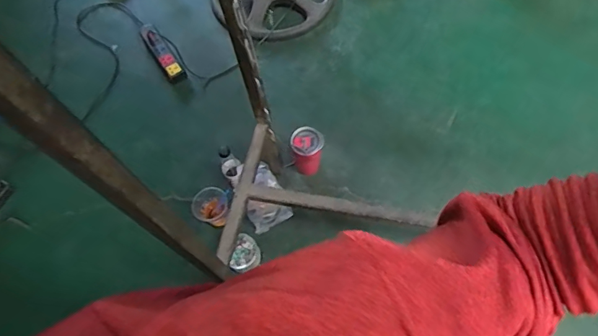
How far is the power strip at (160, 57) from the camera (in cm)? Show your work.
Edges: (144, 24), (181, 81)
Real size ≈ 23.1 cm
Apparent size = √((181 - 144)² + (81 - 24)²) = 68 px
Focal length ≈ 450 px
Depth = focal length × real size / apparent size = 450 × 23.1 / 68 = 152.9 cm
